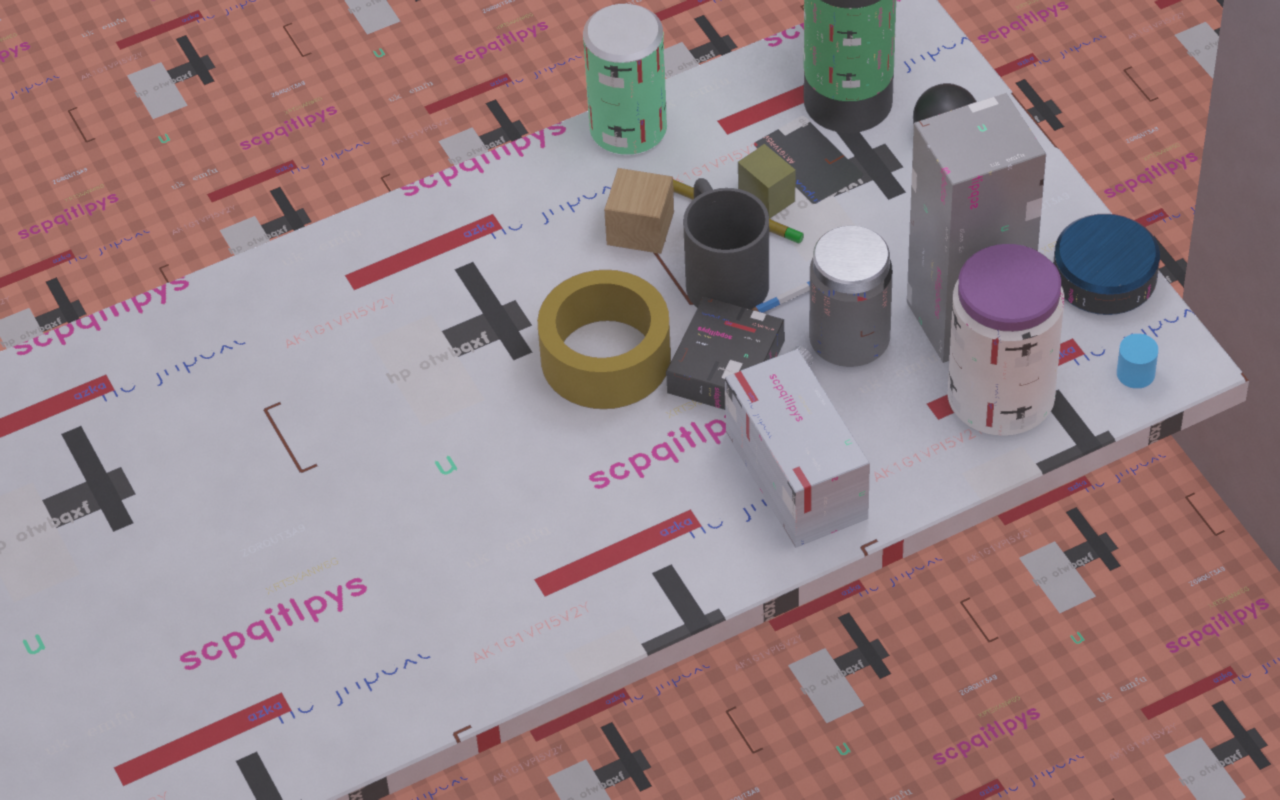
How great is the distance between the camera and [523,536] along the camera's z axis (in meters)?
2.665

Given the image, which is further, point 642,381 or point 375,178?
point 375,178

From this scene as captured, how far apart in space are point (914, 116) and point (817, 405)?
347 mm

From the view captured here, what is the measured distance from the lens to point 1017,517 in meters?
3.754

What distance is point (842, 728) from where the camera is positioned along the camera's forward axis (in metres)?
3.596

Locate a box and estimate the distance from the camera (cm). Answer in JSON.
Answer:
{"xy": [721, 349], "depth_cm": 273.4}

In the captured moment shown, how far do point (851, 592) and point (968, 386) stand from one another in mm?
1053

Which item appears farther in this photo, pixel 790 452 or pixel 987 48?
pixel 987 48

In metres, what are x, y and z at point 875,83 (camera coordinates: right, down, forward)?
(0.196, -0.264, 2.871)

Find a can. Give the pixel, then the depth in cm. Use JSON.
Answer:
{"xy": [625, 79], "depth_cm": 282.5}

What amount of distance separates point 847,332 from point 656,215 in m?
0.198

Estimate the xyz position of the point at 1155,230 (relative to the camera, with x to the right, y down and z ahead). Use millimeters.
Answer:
(599, -197, 3999)

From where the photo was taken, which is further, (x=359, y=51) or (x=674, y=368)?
(x=359, y=51)

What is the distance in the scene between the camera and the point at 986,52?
4182mm

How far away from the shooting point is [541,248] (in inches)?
111.96

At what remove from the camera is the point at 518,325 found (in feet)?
9.167

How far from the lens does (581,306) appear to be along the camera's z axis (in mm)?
2771

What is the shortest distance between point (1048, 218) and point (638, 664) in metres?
0.546

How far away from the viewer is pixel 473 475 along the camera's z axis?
2.703 m
